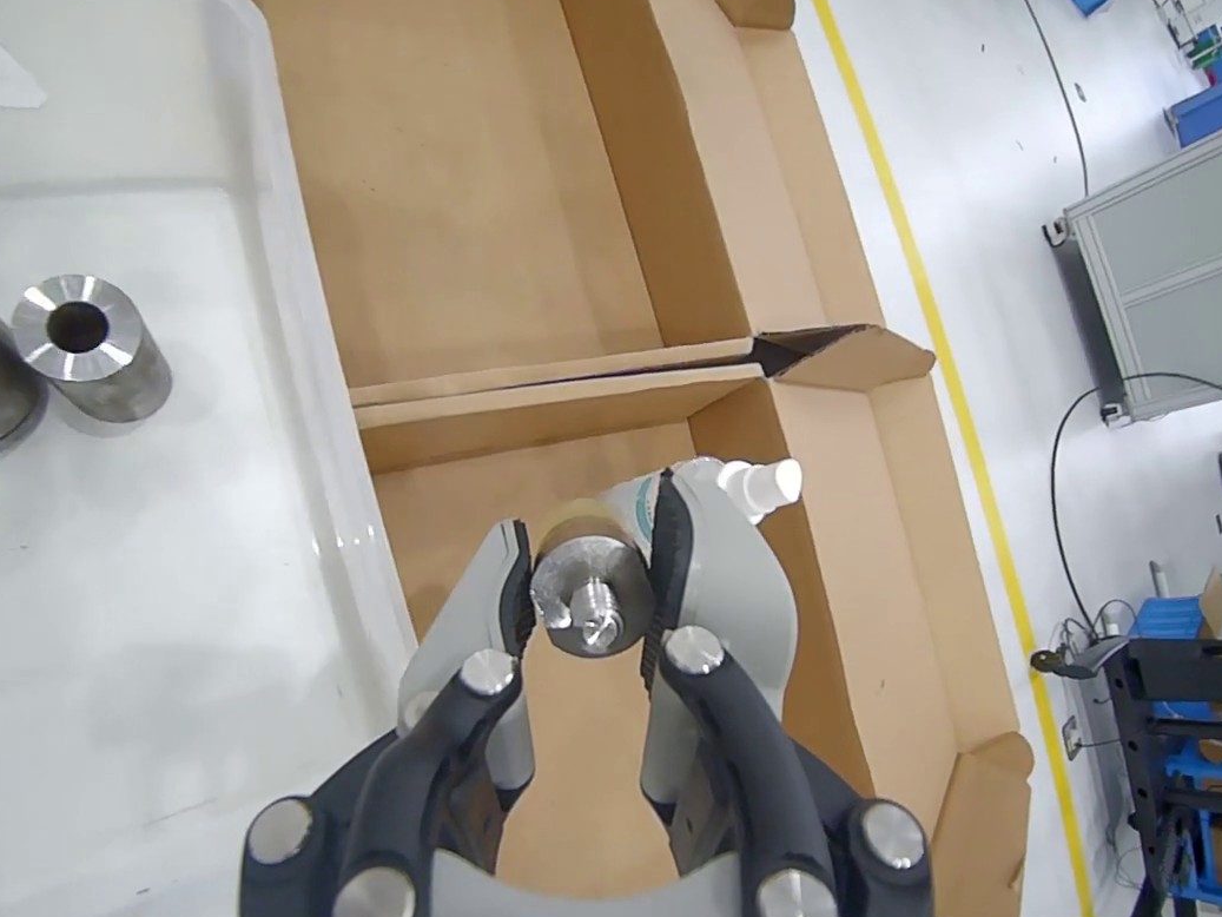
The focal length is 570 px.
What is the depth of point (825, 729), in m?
0.323
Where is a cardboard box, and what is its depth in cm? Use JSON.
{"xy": [567, 169], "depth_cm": 34.0}
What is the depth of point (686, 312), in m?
0.336
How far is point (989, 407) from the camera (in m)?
1.810
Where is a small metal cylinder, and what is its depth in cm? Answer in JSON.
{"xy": [80, 332], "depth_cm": 18.8}
